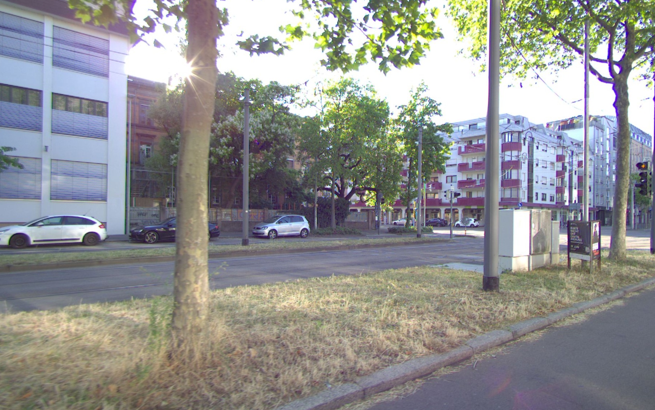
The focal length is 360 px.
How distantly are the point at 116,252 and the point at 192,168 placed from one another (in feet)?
32.6

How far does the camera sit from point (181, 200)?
285cm

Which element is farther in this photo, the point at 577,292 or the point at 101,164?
the point at 101,164

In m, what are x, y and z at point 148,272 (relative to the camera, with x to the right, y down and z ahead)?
(-4.55, 1.64, 9.02)

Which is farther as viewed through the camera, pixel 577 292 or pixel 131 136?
pixel 131 136

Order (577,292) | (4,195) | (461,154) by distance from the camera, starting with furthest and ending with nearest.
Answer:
(461,154) → (4,195) → (577,292)

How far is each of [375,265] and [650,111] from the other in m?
11.9

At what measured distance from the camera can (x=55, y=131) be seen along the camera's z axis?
20789 millimetres

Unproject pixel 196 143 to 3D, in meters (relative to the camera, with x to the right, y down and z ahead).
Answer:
(-1.05, -0.47, 2.87)

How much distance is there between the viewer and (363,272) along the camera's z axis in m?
8.43

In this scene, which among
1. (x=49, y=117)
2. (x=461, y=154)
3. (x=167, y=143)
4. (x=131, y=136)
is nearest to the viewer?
(x=49, y=117)

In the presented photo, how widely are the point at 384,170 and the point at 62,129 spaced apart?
23.6 meters

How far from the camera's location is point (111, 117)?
2247cm

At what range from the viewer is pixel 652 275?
27.2ft

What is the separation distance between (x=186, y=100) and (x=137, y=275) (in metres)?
7.21

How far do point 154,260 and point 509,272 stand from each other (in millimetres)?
9947

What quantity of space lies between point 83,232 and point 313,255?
1205 centimetres

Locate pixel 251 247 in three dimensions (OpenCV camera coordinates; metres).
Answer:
(-2.88, 1.56, 13.51)

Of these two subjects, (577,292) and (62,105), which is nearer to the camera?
(577,292)

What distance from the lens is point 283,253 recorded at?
1313 centimetres

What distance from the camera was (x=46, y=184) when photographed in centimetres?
2045

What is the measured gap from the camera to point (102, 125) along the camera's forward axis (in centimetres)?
2230

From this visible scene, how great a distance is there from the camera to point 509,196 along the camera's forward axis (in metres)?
54.9
